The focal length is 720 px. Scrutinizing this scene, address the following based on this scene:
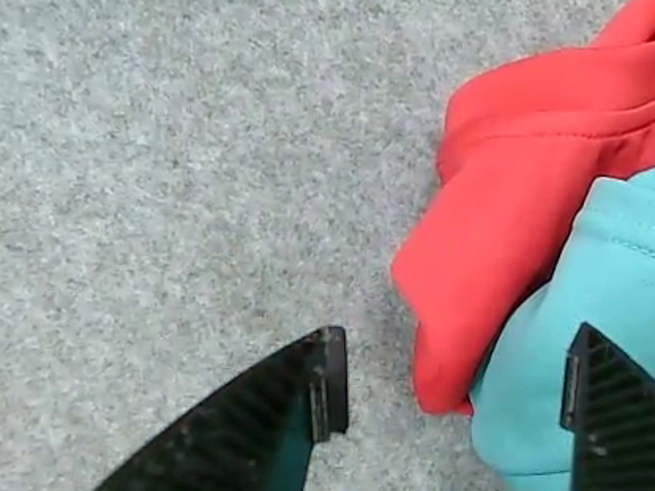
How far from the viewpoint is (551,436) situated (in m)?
0.19

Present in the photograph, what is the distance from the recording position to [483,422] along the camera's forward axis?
20.3cm

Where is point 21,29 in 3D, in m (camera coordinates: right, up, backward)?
(-0.107, 0.076, -0.256)

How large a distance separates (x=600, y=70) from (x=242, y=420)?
0.15 metres

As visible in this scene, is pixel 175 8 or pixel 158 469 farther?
pixel 175 8

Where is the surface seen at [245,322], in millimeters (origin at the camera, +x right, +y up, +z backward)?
(-29, -27, -257)

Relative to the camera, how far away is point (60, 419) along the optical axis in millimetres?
264

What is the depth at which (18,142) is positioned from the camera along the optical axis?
25.8cm

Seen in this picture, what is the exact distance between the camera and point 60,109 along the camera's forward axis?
0.26m

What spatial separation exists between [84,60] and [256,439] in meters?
0.19

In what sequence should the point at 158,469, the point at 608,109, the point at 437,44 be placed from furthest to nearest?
1. the point at 437,44
2. the point at 608,109
3. the point at 158,469

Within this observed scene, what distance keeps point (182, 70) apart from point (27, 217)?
74 mm

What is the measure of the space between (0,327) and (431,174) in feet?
0.52

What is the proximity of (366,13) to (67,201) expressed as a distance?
0.405ft

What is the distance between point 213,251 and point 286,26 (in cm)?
8.3

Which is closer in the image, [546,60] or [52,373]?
[546,60]

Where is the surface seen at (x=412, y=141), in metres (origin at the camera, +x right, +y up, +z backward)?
(0.030, 0.036, -0.247)

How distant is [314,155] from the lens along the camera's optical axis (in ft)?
0.82

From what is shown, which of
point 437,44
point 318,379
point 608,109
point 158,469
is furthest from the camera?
point 437,44

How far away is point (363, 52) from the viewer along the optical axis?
0.25 metres

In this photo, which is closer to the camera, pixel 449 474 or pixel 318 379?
pixel 318 379

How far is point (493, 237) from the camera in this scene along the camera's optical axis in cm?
19.6

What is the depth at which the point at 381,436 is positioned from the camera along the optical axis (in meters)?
0.25
